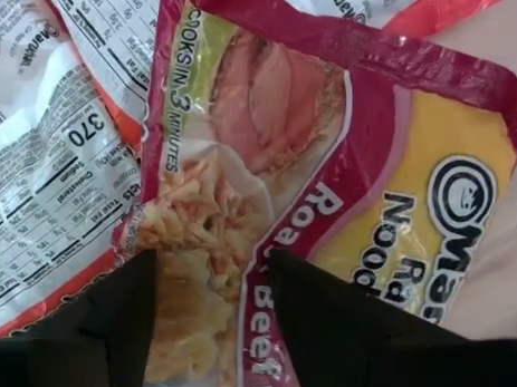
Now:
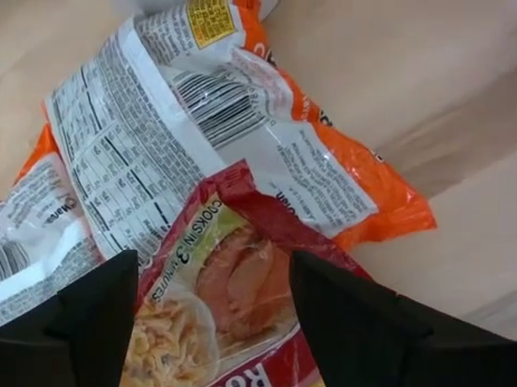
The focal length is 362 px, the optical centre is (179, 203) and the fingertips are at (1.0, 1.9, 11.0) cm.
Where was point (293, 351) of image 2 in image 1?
[352, 152]
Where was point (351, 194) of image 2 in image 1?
out of view
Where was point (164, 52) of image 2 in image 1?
out of view
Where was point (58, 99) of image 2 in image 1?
out of view
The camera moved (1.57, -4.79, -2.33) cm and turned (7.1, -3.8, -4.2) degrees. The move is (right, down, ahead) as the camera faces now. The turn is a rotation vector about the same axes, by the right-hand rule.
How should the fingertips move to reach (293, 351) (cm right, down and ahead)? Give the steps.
Same point in image 1: (352, 152)
Lens distortion: small
Without the rotation = (352, 152) rotated by (-7.1, 3.8, 4.2) degrees = (383, 210)
Shift in y = 210 - 351 = -141 px
Pixels from centre = 210 - 203 = 7 px
Depth = (focal length · move down - pixels from centre · move ahead) / shift = (362 · (-4.79) - 7 · (-2.33)) / (-141) = (-1733.98 - (-16.31)) / (-141) = -1717.67 / (-141) = 12.2 cm
Right of the camera = (x - centre x) · depth / focal length = (293 - 179) · 12.2 / 362 = 3.8 cm
Down from the camera = (y - centre y) · depth / focal length = (351 - 203) · 12.2 / 362 = 5.0 cm
From the fingertips = (right, down, depth) - fingertips = (3.8, 5.0, 12.2) - (1.0, 1.9, 11.0) = (2.8, 3.1, 1.2) cm
Between the fingers? no
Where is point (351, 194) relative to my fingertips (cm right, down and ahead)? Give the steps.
Same point in image 1: out of view, so can't triangulate
Depth by eye ≈ 12.7 cm
Right of the camera = (x - centre x) · depth / focal length = (351 - 179) · 12.7 / 362 = 6.0 cm
Down from the camera = (y - centre y) · depth / focal length = (194 - 203) · 12.7 / 362 = -0.3 cm
From the fingertips = (right, down, depth) - fingertips = (6.0, -0.3, 12.7) - (1.0, 1.9, 11.0) = (5.0, -2.2, 1.7) cm
Between the fingers? no
